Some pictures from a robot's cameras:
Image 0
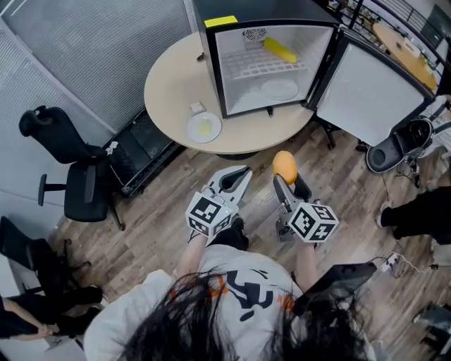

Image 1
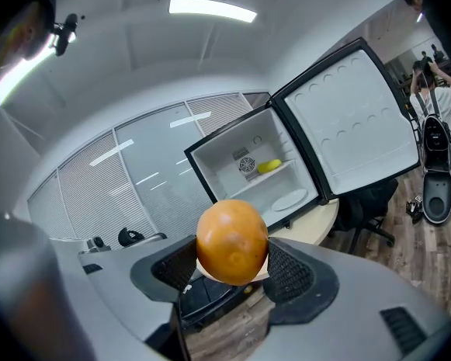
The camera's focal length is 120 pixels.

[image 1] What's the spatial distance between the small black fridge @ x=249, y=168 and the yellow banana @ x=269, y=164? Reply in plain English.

distance from the small black fridge @ x=249, y=168 to the yellow banana @ x=269, y=164 is roughly 5.1 inches

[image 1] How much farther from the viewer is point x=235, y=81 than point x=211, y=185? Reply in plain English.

The distance from the camera to point x=235, y=81 minus the distance to point x=211, y=185 comes out to 61.4 inches.

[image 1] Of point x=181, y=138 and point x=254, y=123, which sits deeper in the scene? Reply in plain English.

Ranking point x=181, y=138 and point x=254, y=123 by depth, the farther comes out as point x=181, y=138.

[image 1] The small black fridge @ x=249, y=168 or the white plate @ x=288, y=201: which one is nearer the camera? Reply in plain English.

Between the small black fridge @ x=249, y=168 and the white plate @ x=288, y=201, the one more in the foreground is the white plate.

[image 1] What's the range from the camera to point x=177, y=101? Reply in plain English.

Point x=177, y=101 is at a depth of 60.0 inches.

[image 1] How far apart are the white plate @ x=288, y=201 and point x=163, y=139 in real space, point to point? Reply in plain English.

The actual distance between the white plate @ x=288, y=201 and point x=163, y=139 is close to 61.9 inches.

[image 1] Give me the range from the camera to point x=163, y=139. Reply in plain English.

The camera's distance to point x=163, y=139 comes out to 55.3 inches.

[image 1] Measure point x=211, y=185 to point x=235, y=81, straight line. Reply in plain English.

The Euclidean distance from point x=211, y=185 to point x=235, y=81 measures 102.6 inches.

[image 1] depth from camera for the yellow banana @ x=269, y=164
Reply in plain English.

From the lens, the yellow banana @ x=269, y=164 is about 20.3 inches away.

